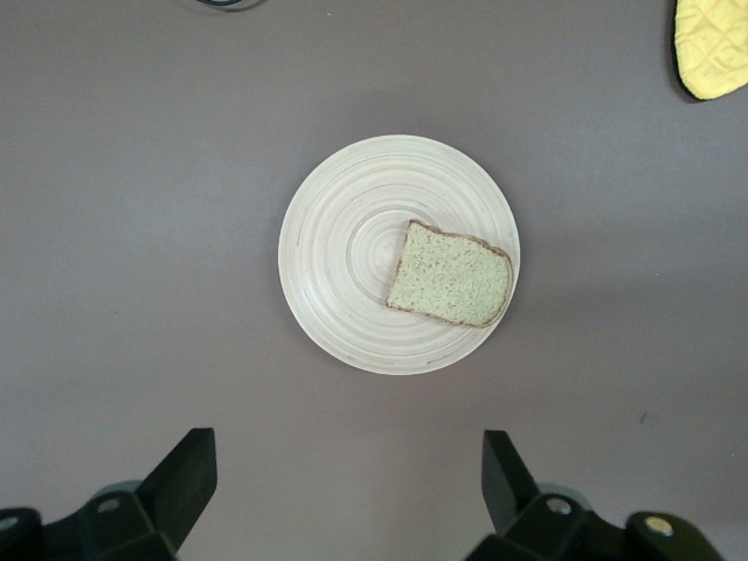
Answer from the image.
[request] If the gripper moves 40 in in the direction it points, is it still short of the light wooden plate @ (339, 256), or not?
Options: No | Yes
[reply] No
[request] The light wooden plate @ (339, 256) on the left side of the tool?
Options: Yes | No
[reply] Yes
